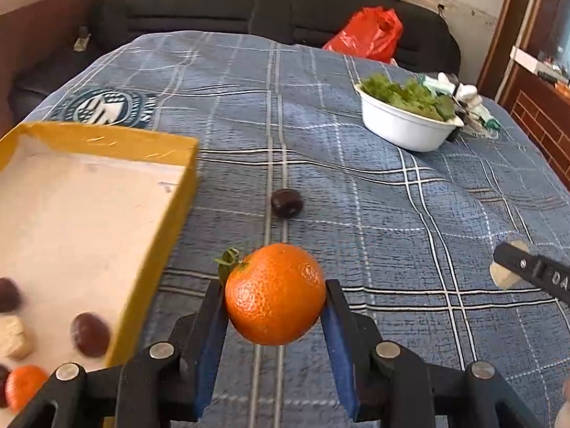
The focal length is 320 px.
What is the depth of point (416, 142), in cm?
35.3
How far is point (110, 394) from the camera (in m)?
0.061
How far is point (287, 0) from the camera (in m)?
1.268
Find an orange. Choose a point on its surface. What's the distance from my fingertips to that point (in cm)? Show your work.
Where the fingertips would meet: at (274, 288), depth ≈ 13.1 cm
Orange: at (275, 292), depth ≈ 9.7 cm
Forward = object depth - fingertip depth = 9.7 - 13.1 = -3.4 cm
Right of the fingertips ≈ 0.0 cm
Down from the fingertips ≈ -0.8 cm
Straight-line distance = √(forward² + right² + down²) = √((-3.4)² + 0.0² + (-0.8)²) = 3.5 cm
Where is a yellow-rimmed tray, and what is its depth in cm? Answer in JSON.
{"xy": [77, 212], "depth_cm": 24.9}
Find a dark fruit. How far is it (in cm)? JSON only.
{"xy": [91, 335], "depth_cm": 15.6}
